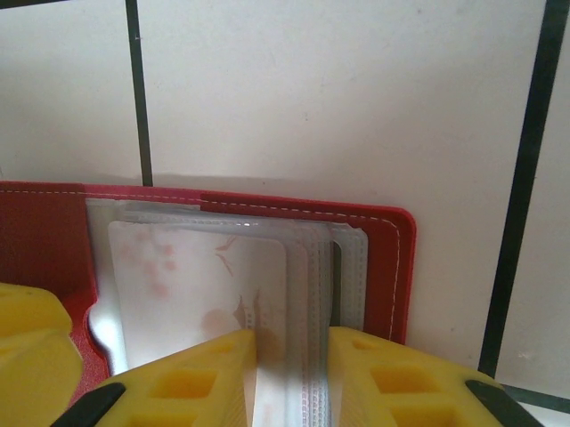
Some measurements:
In this image, the red card holder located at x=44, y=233 sits on the gripper's left.
For a straight-on approach to the pale whitish credit card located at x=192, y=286, shift the end effector 27 millimeters left and 13 millimeters up.
Going by the hand-eye camera, the hand must shift toward the red card holder up.
The remaining forward travel before the fingers are even with the pale whitish credit card is 8 millimeters.
The red card holder is at a depth of 120 millimeters.
